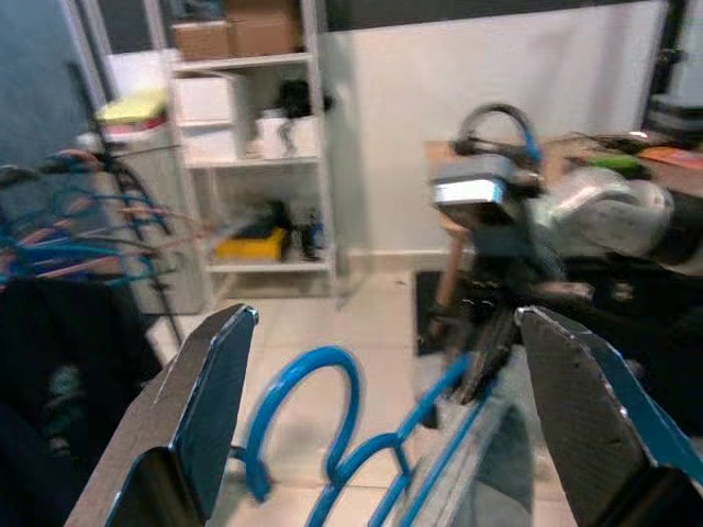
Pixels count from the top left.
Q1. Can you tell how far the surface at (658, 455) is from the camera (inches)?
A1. 2.5 inches.

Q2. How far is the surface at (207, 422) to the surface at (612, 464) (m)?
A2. 0.067 metres.

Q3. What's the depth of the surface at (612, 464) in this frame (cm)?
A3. 7.1 centimetres.

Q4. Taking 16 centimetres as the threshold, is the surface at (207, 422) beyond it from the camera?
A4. No.

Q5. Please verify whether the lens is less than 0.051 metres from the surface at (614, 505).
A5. No.

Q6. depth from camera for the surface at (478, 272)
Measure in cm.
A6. 32.0 centimetres.

